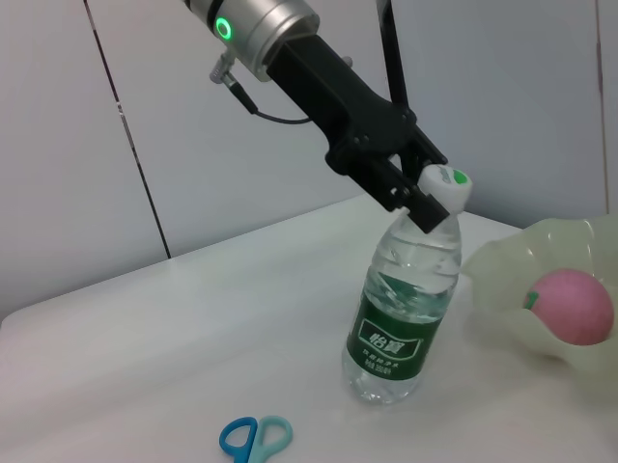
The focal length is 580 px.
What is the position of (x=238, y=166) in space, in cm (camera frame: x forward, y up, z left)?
(85.7, 9.7, 11.4)

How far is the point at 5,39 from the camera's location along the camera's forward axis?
27.71 inches

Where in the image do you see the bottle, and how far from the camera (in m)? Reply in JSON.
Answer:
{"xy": [401, 313], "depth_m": 0.400}

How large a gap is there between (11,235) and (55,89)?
0.199 metres

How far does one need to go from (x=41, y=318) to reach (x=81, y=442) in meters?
0.311

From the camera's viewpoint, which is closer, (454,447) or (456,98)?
(454,447)

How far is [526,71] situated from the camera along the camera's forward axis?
0.639m

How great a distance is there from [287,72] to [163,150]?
1.562 ft

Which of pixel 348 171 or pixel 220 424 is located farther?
pixel 220 424

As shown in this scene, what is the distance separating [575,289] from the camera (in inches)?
16.78

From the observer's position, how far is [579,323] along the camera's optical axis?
41.7cm

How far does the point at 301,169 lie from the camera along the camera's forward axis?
896 millimetres

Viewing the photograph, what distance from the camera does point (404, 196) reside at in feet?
1.216

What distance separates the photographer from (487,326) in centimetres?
50.7

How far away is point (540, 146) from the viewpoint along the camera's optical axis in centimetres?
65.5

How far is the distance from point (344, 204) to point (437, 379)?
0.494 meters

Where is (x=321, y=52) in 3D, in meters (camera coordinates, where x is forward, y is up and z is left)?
(0.380, 0.117, -0.004)

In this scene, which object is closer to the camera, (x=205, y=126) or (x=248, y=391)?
(x=248, y=391)
